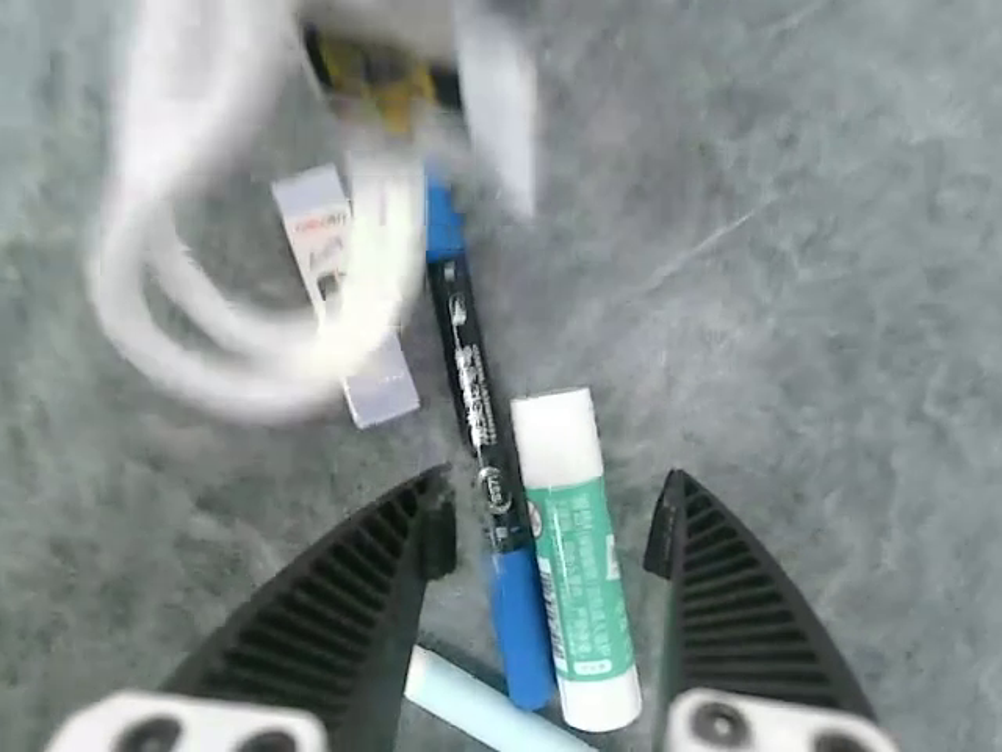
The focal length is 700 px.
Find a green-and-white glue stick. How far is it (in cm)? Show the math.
Position in the image: (575, 549)
Endpoints: (538, 569), (616, 556)
Size in the image = √((616 - 538)² + (569 - 556)²) = 79 px
Actual size ≈ 1.9 cm
Depth = focal length · actual size / size in the image = 700 · 1.9 / 79 = 16.8 cm
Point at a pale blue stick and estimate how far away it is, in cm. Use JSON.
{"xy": [472, 707], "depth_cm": 17.6}
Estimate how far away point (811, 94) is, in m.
0.203
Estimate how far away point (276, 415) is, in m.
0.183
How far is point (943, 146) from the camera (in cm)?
20.7
